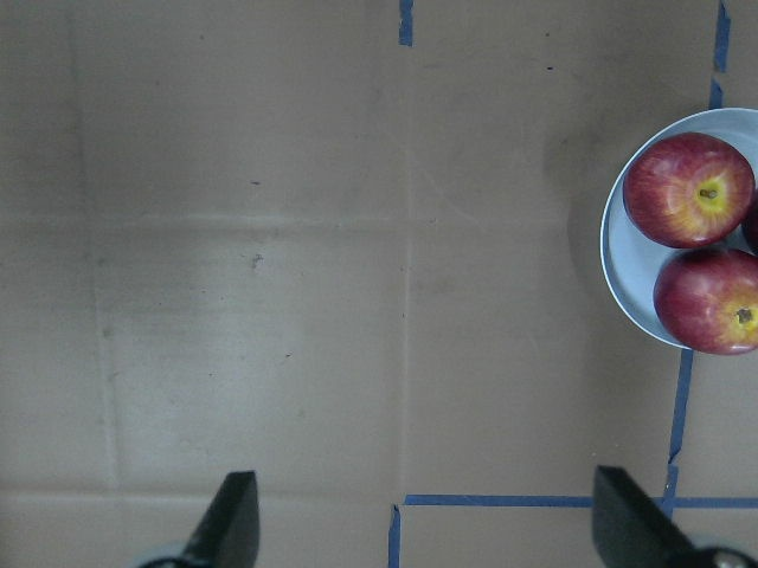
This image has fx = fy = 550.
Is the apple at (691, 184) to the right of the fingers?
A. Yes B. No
A
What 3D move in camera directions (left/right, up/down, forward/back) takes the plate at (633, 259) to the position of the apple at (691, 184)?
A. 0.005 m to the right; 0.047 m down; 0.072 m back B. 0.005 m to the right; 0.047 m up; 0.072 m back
B
